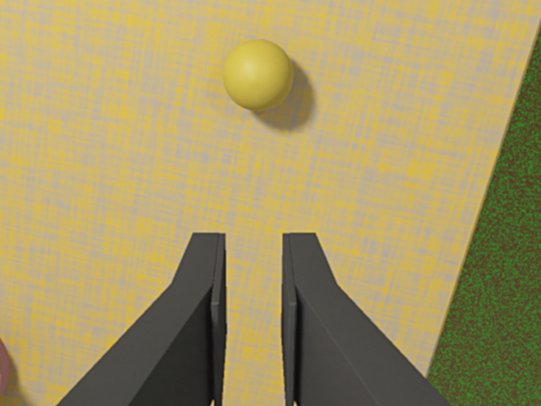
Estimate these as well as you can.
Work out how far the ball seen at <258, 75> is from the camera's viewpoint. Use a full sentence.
In this image, the depth of the ball seen at <258, 75> is roughly 16.0 inches.
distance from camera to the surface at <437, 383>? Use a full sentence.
The camera depth at the surface at <437, 383> is 57.5 inches.
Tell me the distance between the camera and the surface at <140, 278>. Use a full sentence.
In this image, the depth of the surface at <140, 278> is roughly 19.9 inches.
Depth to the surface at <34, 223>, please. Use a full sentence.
From the viewpoint of this photo, the surface at <34, 223> is 19.7 inches away.
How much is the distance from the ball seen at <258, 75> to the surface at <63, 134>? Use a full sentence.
Between the ball seen at <258, 75> and the surface at <63, 134>, the distance is 6.0 inches.
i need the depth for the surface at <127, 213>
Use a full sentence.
In this image, the depth of the surface at <127, 213> is roughly 19.3 inches.
